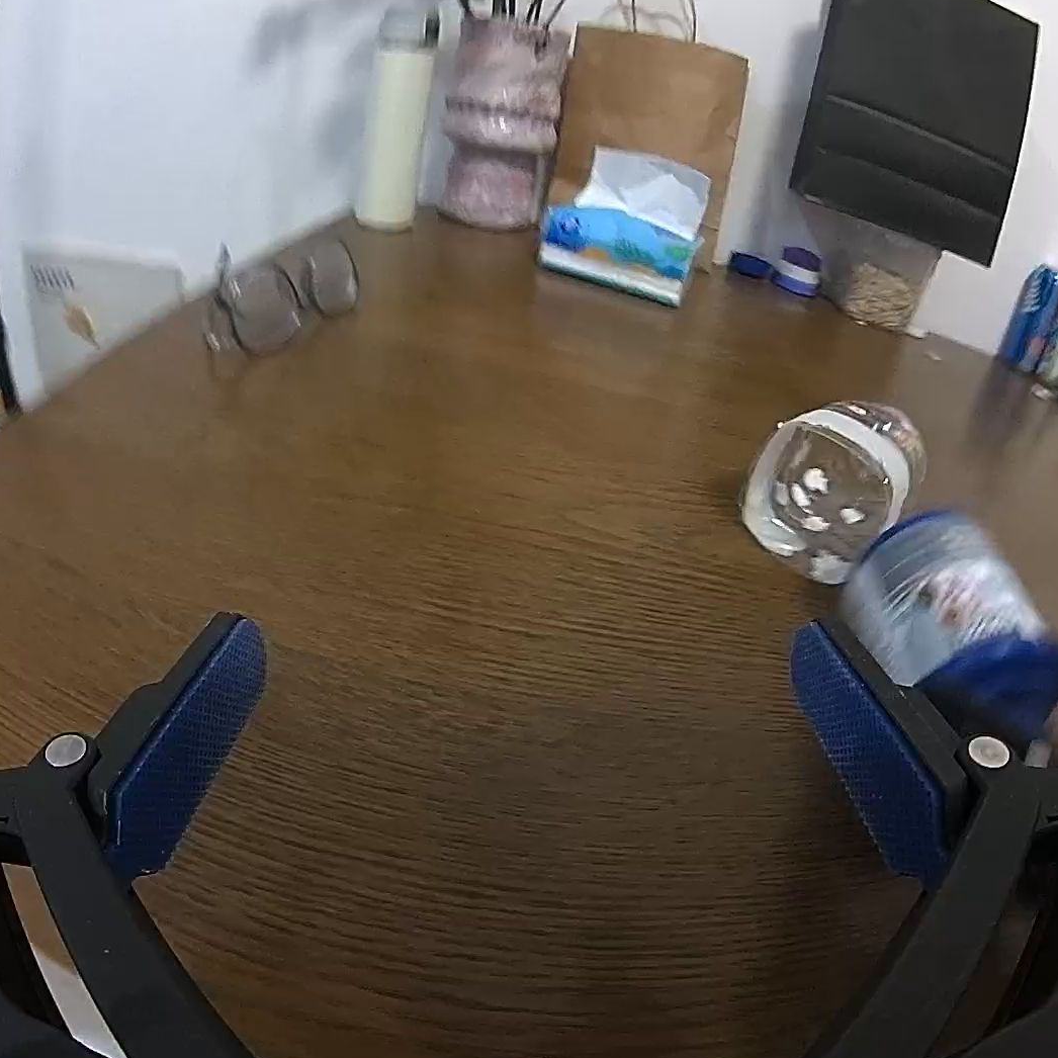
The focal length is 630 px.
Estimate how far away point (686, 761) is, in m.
0.166
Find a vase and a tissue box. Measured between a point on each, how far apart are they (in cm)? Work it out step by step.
Vase: at (505, 101), depth ≈ 59.5 cm
Tissue box: at (628, 234), depth ≈ 53.2 cm
Difference across the image ≈ 20.8 cm
Depth difference = 59.5 - 53.2 = 6.3 cm
Distance = √(difference across the image² + depth difference²) = √(20.8² + 6.3²) = 21.7 cm
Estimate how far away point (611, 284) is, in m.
0.550
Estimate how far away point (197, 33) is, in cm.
67.4
